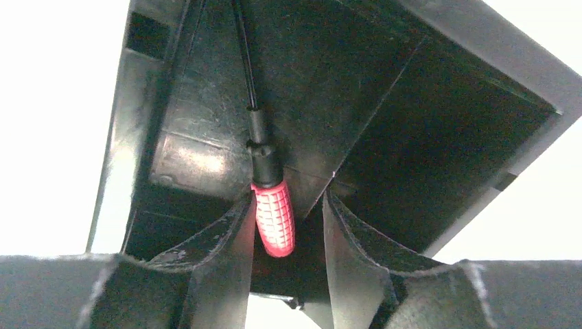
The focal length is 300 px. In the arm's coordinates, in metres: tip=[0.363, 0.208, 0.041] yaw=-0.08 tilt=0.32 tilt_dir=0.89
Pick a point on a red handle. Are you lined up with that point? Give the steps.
Red handle: pixel (274, 218)
Going straight down, the gripper lands at: (284, 176)
Error right in the image ≈ -0.007 m
Error up in the image ≈ -0.022 m
Image right, in the arm's axes = (cos(yaw), sin(yaw)) = (cos(-0.08), sin(-0.08)) = (0.997, -0.080)
Image up, in the arm's axes = (-sin(yaw), cos(yaw)) = (0.080, 0.997)
Move = error right × image right + error up × image up = -0.007 × (0.997, -0.080) + (-0.022) × (0.080, 0.997) = (-0.009, -0.021) m
Goal = tip + move = (0.363, 0.208) + (-0.009, -0.021) = (0.354, 0.187) m
Length of the move = √((-0.009)² + (-0.021)²) = 0.023 m
Lined up (within 0.02 m)? 0.023 ≥ 0.02, so no
